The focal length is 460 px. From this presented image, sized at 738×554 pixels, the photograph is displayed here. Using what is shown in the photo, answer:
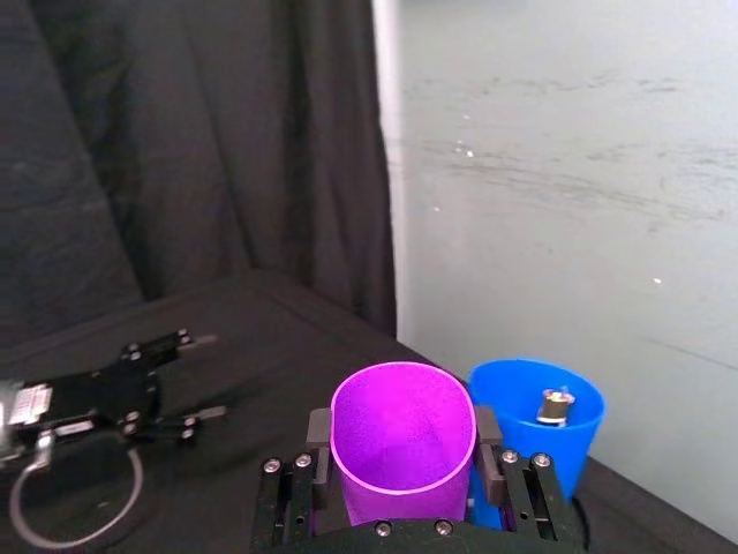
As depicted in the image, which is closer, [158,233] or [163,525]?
[163,525]

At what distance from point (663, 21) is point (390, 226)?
0.551 m

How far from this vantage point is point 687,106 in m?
0.501

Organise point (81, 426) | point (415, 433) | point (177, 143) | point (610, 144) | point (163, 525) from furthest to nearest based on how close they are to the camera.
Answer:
point (177, 143) > point (610, 144) > point (163, 525) > point (81, 426) > point (415, 433)

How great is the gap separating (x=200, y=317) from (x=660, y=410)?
698 millimetres

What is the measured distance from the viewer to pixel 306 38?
768 mm

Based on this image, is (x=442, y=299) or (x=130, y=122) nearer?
(x=130, y=122)

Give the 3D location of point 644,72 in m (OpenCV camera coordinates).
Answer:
(0.321, -0.239, 0.523)

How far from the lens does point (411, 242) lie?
978 millimetres

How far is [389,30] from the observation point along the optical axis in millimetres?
804

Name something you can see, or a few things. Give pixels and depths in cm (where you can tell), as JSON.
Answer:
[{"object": "purple cup", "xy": [404, 444], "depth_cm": 17.7}, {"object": "blue cup", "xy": [542, 421]}]

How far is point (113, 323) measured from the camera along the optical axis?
2.370ft

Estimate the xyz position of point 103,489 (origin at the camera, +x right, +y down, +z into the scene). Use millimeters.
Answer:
(-246, 197, 418)

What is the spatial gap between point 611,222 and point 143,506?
63.5 cm

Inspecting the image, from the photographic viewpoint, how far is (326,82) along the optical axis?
806 millimetres

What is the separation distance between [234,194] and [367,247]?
0.934 feet

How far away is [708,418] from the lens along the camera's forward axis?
597 mm

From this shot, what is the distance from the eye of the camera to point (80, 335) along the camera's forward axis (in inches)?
27.43
